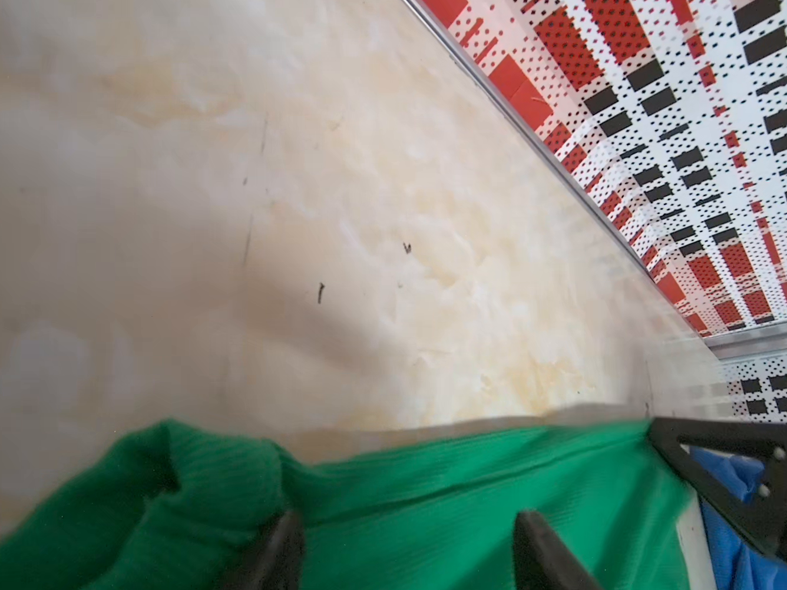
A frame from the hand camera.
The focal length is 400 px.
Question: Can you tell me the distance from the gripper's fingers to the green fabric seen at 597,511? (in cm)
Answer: 15.9cm, roughly.

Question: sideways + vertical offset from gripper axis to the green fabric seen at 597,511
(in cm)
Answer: You'd move 10.3cm to the right and 9.3cm down.

